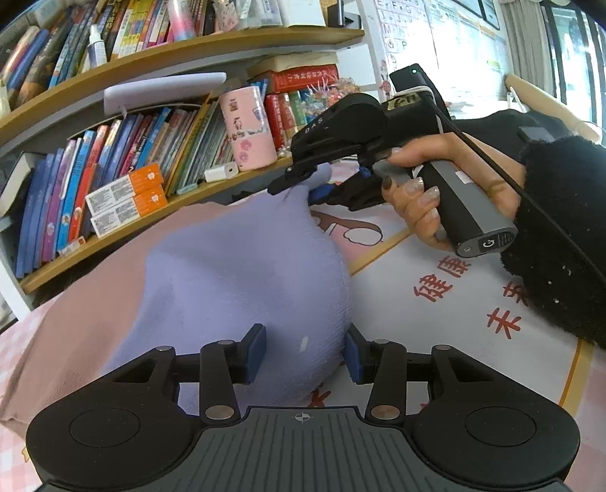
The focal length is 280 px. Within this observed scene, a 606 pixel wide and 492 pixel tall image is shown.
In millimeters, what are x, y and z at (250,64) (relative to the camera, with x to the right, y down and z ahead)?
(-135, -507, 590)

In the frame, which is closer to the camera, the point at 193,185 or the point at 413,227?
the point at 413,227

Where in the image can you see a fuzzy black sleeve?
(572, 195)

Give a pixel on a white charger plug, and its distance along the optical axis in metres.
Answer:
(222, 172), 0.499 metres

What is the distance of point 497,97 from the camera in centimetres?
176.5

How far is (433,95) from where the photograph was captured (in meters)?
0.171

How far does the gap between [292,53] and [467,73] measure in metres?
1.649

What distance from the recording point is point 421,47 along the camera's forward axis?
107.5cm

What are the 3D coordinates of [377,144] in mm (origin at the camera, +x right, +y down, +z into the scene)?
(61, -98, 214)

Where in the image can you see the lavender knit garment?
[242,288]

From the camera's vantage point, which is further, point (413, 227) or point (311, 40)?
point (311, 40)

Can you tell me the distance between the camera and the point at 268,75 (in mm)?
571

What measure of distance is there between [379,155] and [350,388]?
17.9 centimetres

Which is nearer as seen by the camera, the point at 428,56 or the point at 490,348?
the point at 490,348

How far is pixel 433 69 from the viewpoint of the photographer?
1177mm

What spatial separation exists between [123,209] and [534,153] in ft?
1.791

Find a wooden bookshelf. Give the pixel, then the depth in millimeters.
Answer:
[182,57], 412 millimeters

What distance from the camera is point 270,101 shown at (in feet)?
1.840

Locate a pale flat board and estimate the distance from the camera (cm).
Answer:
(163,89), 36.0 cm

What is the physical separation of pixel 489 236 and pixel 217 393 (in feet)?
0.514

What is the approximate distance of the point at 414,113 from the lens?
18.5cm

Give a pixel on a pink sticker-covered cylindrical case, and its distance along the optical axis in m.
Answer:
(248, 127), 0.481 m

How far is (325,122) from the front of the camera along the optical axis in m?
0.208
